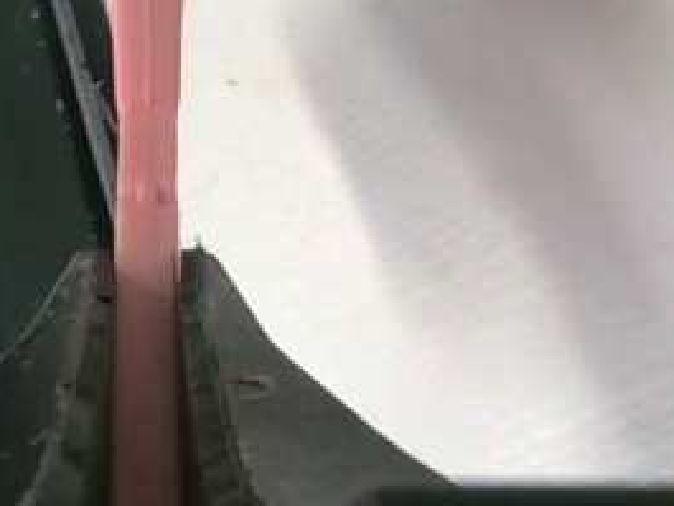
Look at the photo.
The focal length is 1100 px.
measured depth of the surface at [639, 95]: 277 millimeters
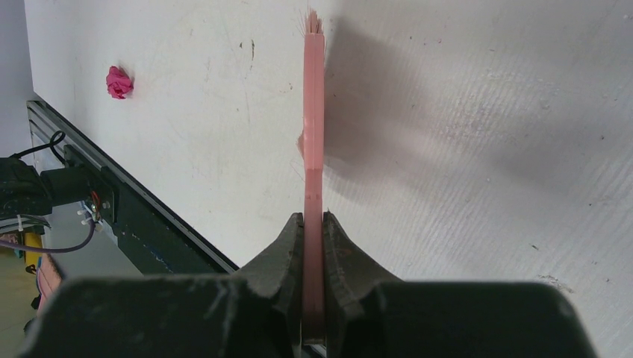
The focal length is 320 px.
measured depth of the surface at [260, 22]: 281 millimeters
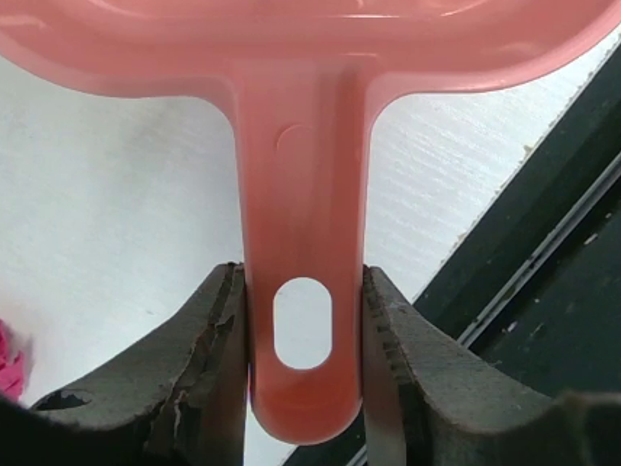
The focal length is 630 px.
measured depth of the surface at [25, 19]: 120 millimeters
